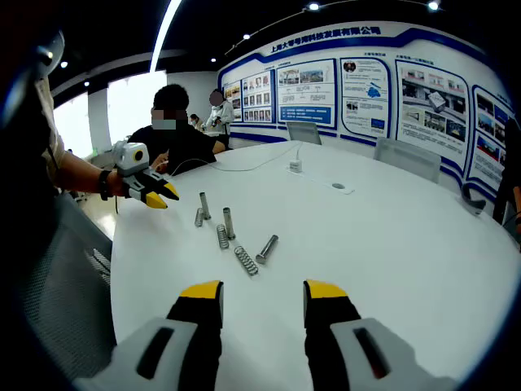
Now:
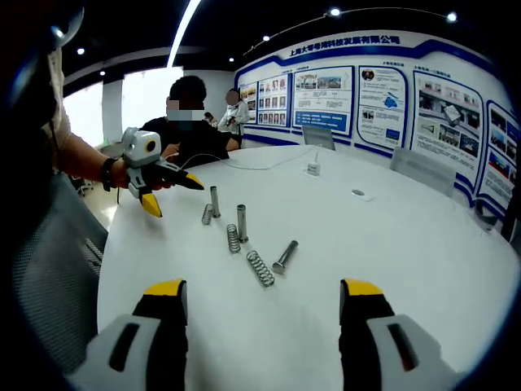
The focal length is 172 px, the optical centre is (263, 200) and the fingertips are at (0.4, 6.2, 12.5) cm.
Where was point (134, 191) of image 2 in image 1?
[136, 193]
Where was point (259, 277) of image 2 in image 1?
[245, 267]
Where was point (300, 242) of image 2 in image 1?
[280, 235]
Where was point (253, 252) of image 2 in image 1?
[239, 247]
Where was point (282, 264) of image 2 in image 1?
[263, 255]
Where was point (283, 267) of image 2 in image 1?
[265, 258]
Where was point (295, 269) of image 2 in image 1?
[277, 259]
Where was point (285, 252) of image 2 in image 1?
[266, 245]
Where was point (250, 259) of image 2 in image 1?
[237, 253]
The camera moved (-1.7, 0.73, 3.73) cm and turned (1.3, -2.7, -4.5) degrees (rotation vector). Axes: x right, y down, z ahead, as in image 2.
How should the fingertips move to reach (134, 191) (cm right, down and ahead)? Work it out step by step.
Same point in image 1: (136, 193)
Lens distortion: too large to triangulate
Estimated depth ≈ 23.3 cm
Right of the camera ≈ -22.1 cm
Down from the camera ≈ -1.7 cm
Offset = (right, down, depth) - fingertips = (-22.1, -1.7, 23.3) - (0.4, 6.2, 12.5) = (-22.5, -7.9, 10.8) cm
Between the fingers? no
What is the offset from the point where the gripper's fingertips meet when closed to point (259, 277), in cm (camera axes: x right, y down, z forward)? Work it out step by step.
Same point in image 1: (245, 267)
Lens distortion: too large to triangulate
Estimated depth ≈ 18.9 cm
Right of the camera ≈ -0.5 cm
Down from the camera ≈ 9.0 cm
Offset = (right, down, depth) - fingertips = (-0.5, 9.0, 18.9) - (0.4, 6.2, 12.5) = (-0.9, 2.8, 6.4) cm
Between the fingers? no
